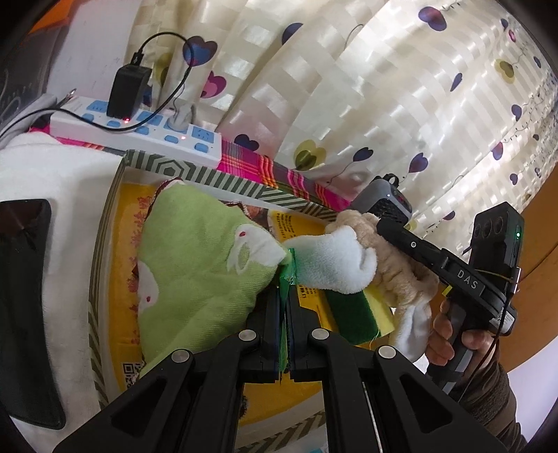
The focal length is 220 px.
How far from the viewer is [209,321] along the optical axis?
85mm

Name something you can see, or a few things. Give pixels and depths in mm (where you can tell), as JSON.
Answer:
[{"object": "black phone", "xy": [24, 307]}, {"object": "thin green packet", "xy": [291, 266]}, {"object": "light green cloth", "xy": [195, 265], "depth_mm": 106}, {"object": "tray", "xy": [223, 181], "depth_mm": 204}]

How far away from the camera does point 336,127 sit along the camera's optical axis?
34.6 centimetres

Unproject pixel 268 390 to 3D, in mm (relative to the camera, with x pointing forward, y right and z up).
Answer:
(137, -8, -120)

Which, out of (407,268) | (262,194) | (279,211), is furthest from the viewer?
(279,211)

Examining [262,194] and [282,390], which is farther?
[262,194]

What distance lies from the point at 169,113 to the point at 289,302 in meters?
0.301

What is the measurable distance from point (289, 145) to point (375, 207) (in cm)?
19.1

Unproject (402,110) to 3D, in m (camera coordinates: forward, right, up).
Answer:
(0.289, 0.221, 0.226)

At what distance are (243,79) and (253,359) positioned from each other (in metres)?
0.344

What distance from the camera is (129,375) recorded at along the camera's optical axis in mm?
87

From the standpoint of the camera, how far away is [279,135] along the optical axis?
330 millimetres

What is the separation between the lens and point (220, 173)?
19.5cm

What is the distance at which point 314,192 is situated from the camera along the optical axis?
0.432 meters

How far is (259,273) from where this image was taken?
0.105 metres

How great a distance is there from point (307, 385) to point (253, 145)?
14.21 inches

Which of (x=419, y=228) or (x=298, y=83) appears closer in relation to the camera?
(x=298, y=83)

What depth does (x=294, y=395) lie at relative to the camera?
14.6 cm
